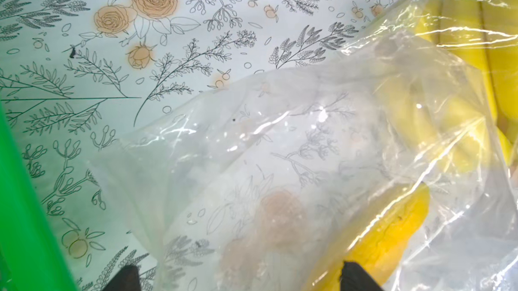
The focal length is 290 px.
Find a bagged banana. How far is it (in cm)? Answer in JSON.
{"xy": [324, 164], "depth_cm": 23.8}
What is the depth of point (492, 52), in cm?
21.7
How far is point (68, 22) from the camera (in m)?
0.230
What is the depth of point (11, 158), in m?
0.102
